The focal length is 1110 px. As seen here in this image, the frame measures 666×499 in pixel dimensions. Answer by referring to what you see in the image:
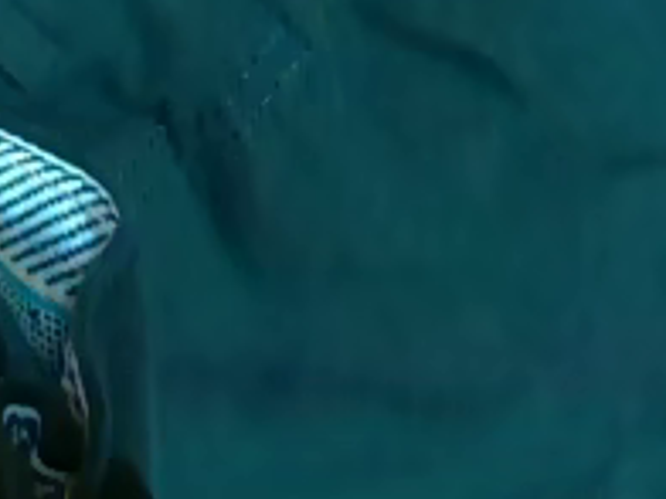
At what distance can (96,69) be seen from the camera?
0.700 feet

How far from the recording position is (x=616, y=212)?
319 millimetres

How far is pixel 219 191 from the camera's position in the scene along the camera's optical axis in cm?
23.7

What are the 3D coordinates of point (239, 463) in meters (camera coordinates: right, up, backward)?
(-0.022, -0.048, -0.256)

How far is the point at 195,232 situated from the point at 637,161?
0.14 metres

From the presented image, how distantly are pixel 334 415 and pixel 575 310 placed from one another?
0.08 metres

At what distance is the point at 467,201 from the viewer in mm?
283

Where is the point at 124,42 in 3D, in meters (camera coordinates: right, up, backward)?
(-0.041, 0.041, -0.215)

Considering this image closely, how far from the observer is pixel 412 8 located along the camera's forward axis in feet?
0.85

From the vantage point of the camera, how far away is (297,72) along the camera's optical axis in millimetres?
242

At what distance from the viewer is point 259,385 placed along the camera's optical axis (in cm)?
25.5

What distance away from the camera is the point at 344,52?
24.9 centimetres

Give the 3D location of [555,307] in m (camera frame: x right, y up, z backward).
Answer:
(0.055, -0.014, -0.311)

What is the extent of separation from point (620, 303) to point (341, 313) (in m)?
0.10

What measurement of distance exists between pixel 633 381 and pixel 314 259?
0.398 ft

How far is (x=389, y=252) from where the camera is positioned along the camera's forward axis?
0.27 meters
